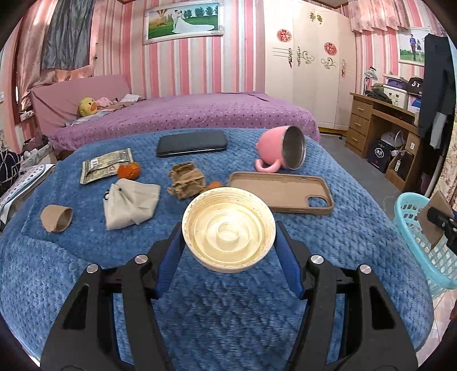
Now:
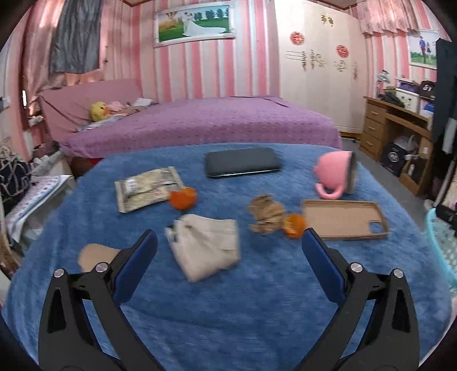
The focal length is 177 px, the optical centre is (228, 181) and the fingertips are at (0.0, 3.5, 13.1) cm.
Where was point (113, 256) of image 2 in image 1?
[63, 211]
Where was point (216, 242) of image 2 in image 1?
[137, 201]
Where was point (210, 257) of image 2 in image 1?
[127, 212]
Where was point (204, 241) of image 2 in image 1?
[128, 200]
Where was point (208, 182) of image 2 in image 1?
[156, 160]
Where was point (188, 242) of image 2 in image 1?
[113, 200]
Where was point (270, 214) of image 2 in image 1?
[187, 180]
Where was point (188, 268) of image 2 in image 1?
[108, 220]
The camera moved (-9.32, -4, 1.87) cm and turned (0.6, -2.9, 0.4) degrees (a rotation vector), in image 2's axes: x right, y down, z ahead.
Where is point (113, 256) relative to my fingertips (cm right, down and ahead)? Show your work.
Same point in image 1: (63, 211)
Lens distortion: too large to triangulate
Depth by eye ≈ 15.5 cm
Right of the camera ≈ -12.9 cm
Down from the camera ≈ 8.4 cm
Offset = (right, down, depth) − fingertips = (-12.9, 8.4, 15.5) − (0.0, 3.5, 13.1) = (-12.9, 4.9, 2.4) cm
Is that point where the fingertips would close? no
